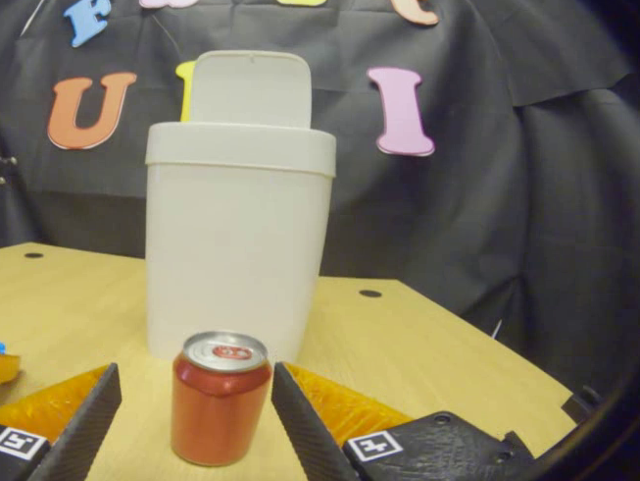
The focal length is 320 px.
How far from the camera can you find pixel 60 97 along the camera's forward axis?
25.37 inches

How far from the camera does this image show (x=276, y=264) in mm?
301

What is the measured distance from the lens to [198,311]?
291 mm

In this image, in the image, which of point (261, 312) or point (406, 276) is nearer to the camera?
point (261, 312)

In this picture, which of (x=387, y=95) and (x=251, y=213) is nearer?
(x=251, y=213)

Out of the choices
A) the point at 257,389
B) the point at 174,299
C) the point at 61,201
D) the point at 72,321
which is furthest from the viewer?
the point at 61,201

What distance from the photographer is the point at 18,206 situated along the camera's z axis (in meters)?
0.644

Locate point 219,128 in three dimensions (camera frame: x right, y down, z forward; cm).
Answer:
(-8.8, -12.1, 26.6)

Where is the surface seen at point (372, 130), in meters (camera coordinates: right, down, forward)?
(0.159, -0.317, 0.776)

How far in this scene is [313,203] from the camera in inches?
11.84

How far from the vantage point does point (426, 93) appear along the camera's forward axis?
77.6cm

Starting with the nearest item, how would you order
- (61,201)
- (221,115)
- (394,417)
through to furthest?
(394,417) → (221,115) → (61,201)

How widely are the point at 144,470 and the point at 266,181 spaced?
0.959 ft

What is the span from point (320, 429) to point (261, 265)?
0.722ft

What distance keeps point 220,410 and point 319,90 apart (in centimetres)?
83.9

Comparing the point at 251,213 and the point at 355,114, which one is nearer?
the point at 251,213

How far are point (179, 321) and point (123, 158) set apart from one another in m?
0.675

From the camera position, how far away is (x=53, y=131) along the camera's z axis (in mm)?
648

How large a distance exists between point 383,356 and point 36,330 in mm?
464

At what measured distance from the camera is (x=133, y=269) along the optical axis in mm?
635

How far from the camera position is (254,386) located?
157mm

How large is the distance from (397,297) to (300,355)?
383 mm

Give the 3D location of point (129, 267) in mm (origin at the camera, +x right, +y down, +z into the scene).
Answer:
(-450, 78, 648)
